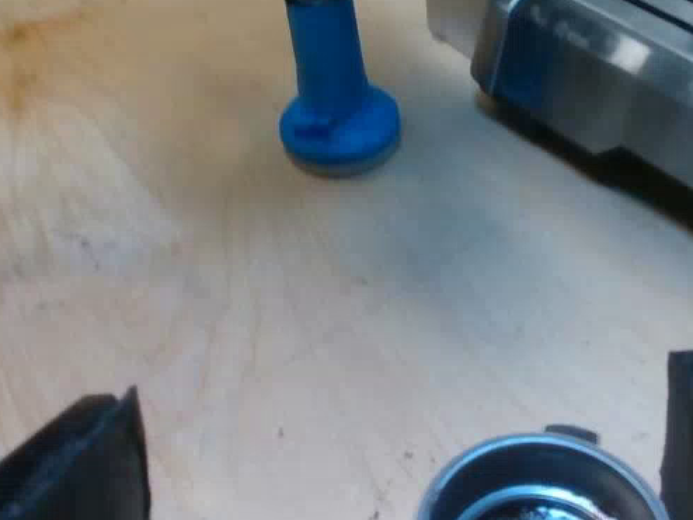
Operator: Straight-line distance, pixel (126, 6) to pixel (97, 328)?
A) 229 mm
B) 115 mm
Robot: A)
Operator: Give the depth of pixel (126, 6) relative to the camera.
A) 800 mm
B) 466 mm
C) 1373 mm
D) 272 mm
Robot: B)
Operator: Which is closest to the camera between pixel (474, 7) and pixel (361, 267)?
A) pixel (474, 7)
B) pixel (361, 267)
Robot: B)
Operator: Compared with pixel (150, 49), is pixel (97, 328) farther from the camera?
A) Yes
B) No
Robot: B)
